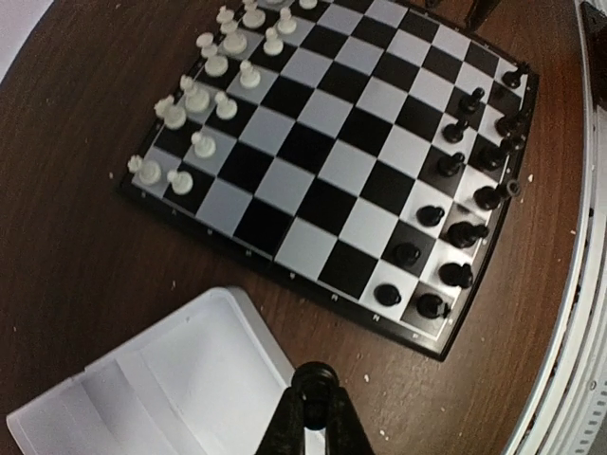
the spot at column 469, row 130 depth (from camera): 8.7 inches.
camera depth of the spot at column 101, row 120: 9.5 inches.
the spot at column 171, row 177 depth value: 7.7 inches.
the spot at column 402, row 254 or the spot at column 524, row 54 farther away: The spot at column 524, row 54.
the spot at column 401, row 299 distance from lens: 8.1 inches.
